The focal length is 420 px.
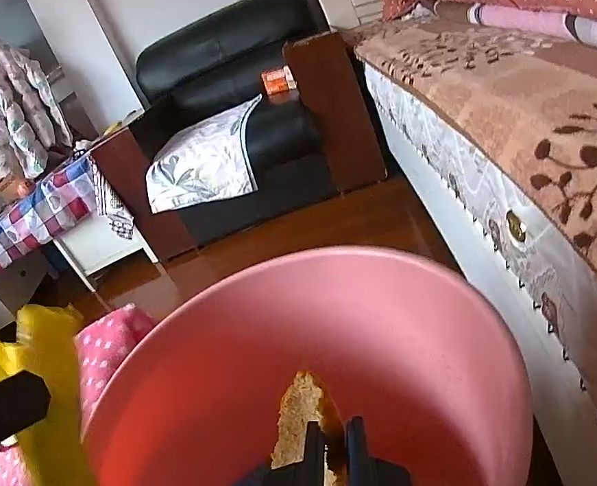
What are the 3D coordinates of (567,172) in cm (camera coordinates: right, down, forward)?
(20.2, -6.3, 27.4)

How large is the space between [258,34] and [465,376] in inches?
67.84

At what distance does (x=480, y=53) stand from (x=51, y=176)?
59.84 inches

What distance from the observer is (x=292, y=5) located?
5.209 feet

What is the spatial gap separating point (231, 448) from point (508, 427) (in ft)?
0.699

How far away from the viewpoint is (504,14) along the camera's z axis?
70.7cm

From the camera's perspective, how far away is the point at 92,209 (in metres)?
1.487

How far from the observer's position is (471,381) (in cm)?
19.7

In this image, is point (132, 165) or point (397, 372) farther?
point (132, 165)

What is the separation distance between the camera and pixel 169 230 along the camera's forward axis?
4.934 feet

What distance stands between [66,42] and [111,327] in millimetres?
1976

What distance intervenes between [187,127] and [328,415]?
5.648 ft

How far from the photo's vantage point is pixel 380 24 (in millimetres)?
1353

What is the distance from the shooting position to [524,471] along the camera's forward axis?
0.330 ft

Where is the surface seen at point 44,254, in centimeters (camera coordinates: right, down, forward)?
(-143.5, -0.1, 208.1)

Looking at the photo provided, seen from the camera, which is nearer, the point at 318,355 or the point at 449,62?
the point at 318,355

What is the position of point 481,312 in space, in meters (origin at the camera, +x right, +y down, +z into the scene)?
(0.076, 0.027, 0.163)

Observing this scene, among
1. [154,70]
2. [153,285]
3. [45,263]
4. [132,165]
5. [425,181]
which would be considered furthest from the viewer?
[45,263]

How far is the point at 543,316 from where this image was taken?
1.273ft

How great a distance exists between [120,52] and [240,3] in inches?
24.52

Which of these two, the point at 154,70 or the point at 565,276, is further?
the point at 154,70

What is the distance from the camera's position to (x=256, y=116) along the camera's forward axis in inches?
53.20

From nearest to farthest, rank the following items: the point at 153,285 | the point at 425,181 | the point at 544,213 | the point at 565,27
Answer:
1. the point at 544,213
2. the point at 565,27
3. the point at 425,181
4. the point at 153,285
